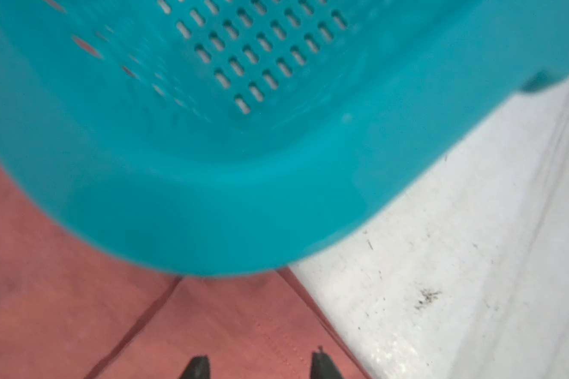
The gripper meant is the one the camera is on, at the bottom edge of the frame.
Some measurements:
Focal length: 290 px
Relative to my fingertips, how far to the side is the teal basket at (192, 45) (inches)? Tell me briefly.
Roughly 1.3 inches left.
I need to know whether the red cloth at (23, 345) is less than 3 inches from the hand's fingertips.
no
does the tool need to go right to center on the marble
yes
Estimate how far from the lens the marble is. Use inches. Tell me briefly.
Estimated at 5.6 inches.
How far must the end effector move forward until its tips are level with the teal basket (inches)? Tell me briefly.
4.0 inches in the pointing direction.
